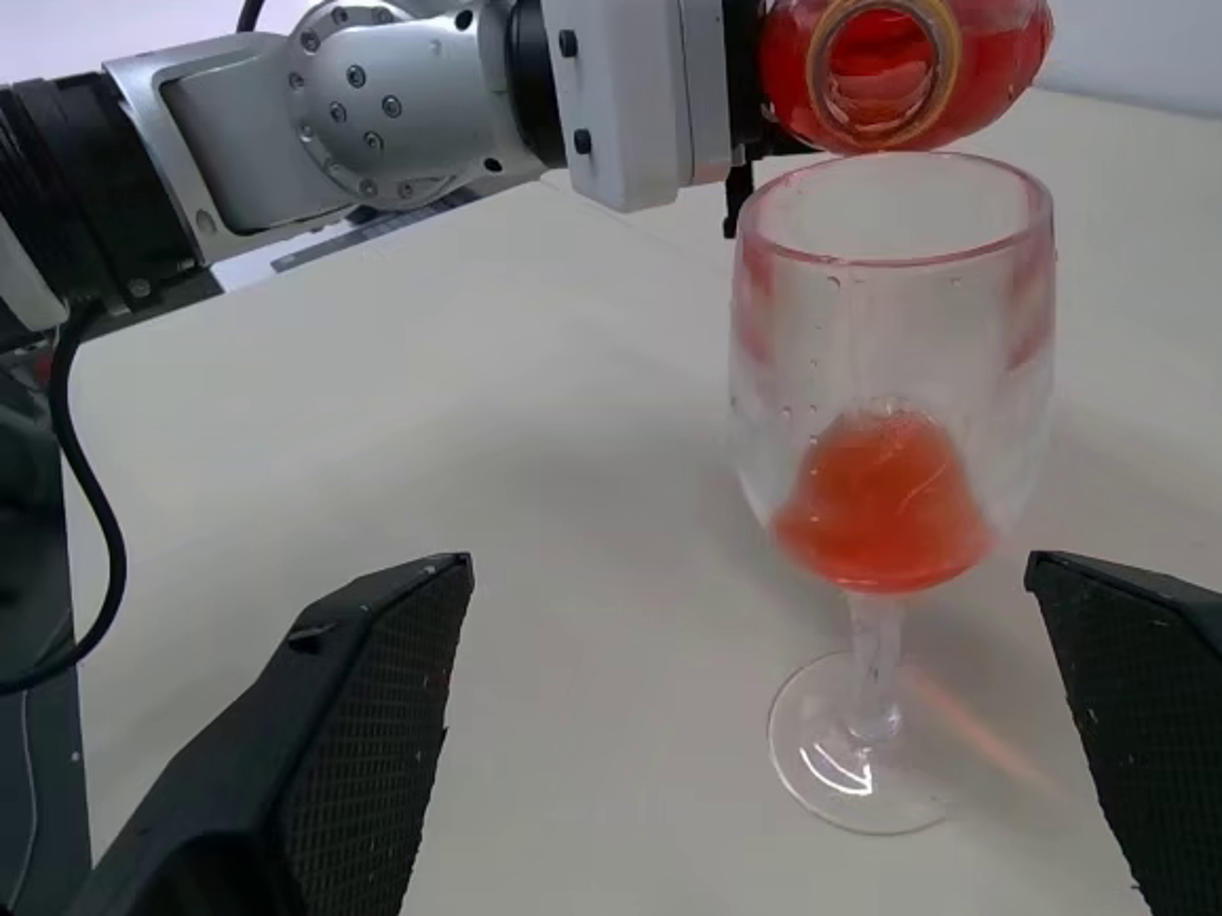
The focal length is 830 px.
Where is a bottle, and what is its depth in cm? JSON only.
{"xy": [866, 70], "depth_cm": 19.1}
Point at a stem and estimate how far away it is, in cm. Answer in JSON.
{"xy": [870, 634], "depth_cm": 25.0}
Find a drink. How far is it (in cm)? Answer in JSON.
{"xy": [883, 518], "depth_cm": 17.3}
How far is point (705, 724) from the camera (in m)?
0.294
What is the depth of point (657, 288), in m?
0.541
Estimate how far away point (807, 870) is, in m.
0.251
